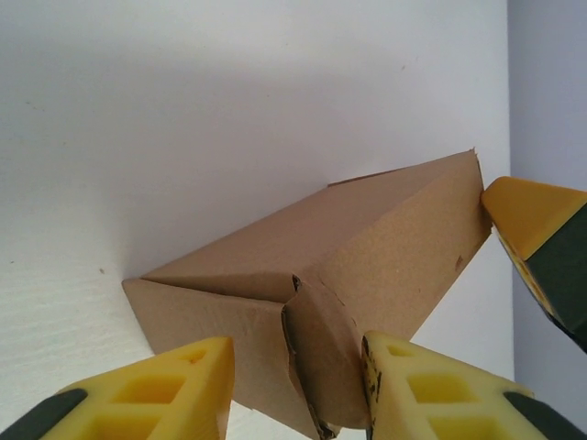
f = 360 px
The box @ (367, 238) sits 4 inches from the camera.
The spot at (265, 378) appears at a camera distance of 4 inches.
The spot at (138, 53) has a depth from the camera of 6 inches.
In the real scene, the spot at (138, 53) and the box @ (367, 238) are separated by 5 inches, point to point.
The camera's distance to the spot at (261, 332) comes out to 4 inches.
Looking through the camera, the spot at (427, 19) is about 14 inches away.
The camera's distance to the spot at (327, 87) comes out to 10 inches.
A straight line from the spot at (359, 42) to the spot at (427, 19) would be 5 inches long.
